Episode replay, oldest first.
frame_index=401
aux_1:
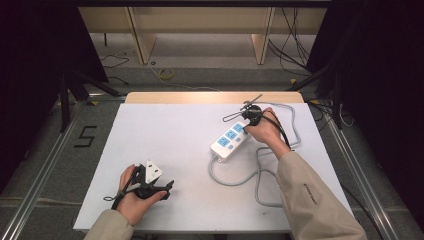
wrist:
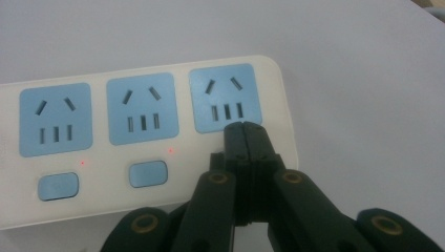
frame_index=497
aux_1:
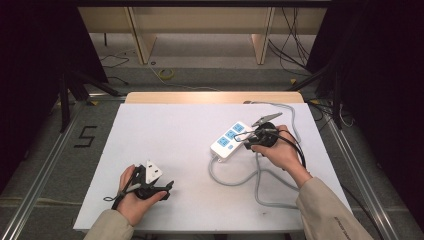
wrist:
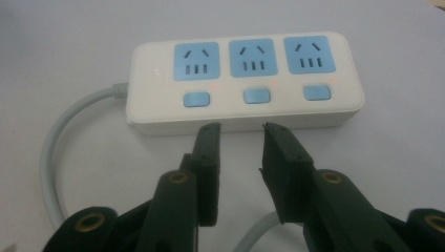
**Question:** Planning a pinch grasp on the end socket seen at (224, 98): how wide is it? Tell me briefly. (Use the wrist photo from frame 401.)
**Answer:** The end socket seen at (224, 98) measures 33 millimetres across.

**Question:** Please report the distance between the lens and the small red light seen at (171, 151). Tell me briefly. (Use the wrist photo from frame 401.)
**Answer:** The small red light seen at (171, 151) appears at a camera distance of 110 millimetres.

